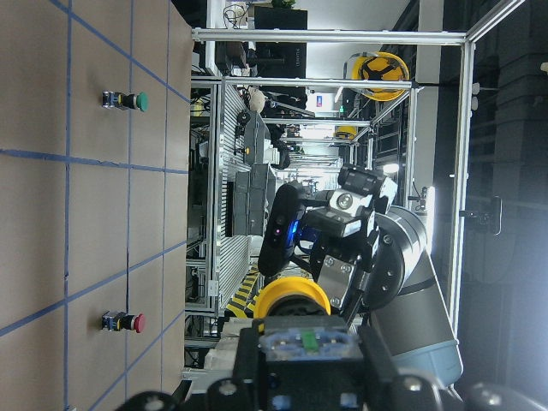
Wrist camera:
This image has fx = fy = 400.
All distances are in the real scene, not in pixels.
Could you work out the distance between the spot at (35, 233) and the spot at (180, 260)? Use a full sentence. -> The segment joining the spot at (35, 233) and the spot at (180, 260) has a length of 28.0 inches.
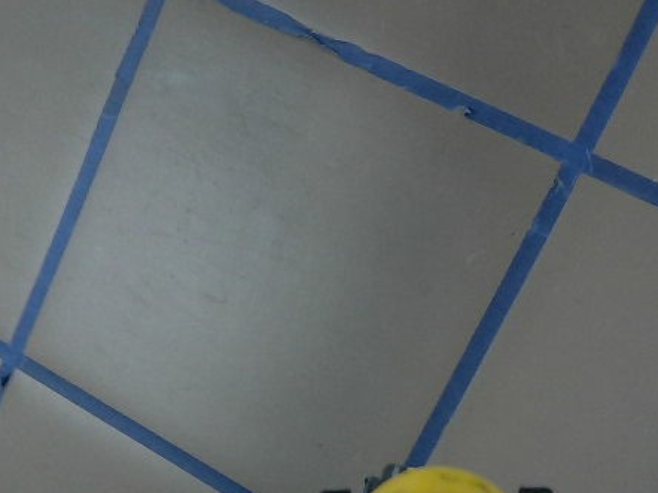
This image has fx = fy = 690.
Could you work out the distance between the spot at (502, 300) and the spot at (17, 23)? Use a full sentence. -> The segment joining the spot at (502, 300) and the spot at (17, 23) has a length of 12.4 inches.
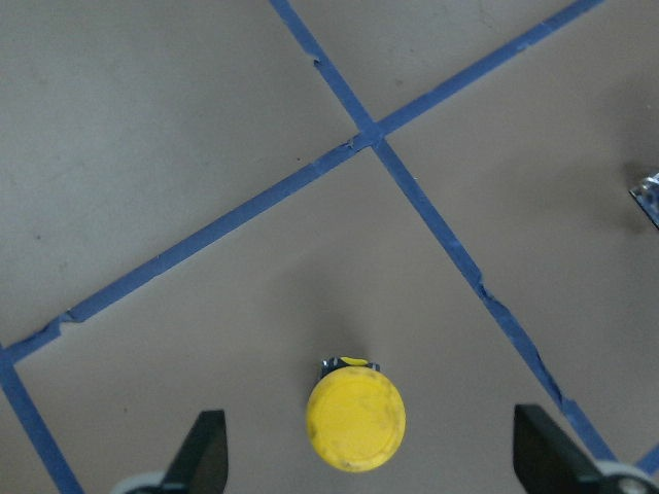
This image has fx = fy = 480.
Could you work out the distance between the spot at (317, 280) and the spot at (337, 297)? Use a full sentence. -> The segment joining the spot at (317, 280) and the spot at (337, 297) has a length of 0.6 inches.
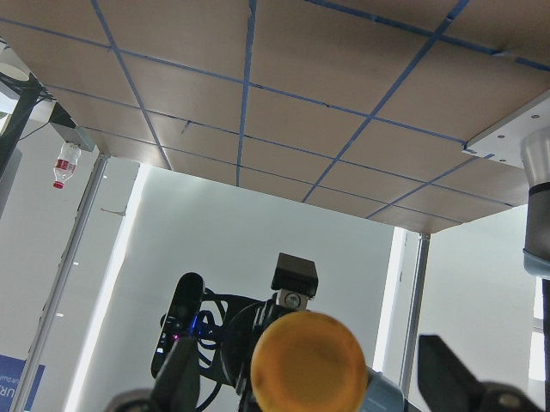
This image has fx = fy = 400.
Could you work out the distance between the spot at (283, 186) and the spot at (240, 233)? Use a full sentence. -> The segment joining the spot at (283, 186) and the spot at (240, 233) has a length of 40.2 inches.
